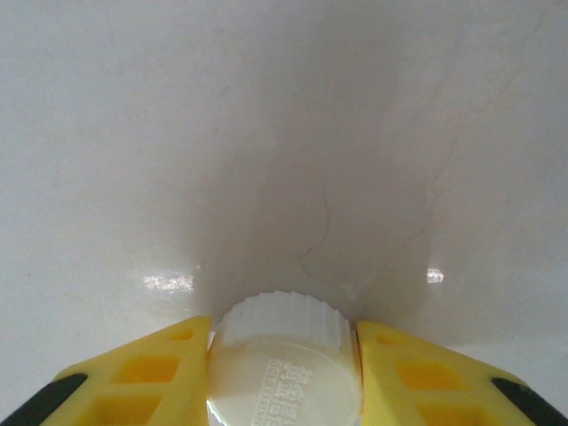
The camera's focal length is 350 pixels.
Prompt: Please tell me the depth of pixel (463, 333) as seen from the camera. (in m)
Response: 0.090 m

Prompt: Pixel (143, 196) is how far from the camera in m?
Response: 0.084 m

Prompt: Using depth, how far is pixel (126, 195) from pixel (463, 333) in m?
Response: 0.093 m

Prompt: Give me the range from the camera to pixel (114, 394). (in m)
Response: 0.059 m

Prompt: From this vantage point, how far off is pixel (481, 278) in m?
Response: 0.084 m

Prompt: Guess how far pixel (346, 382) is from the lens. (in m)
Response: 0.078 m

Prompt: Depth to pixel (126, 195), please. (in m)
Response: 0.085 m

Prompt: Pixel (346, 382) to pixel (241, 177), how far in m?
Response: 0.052 m

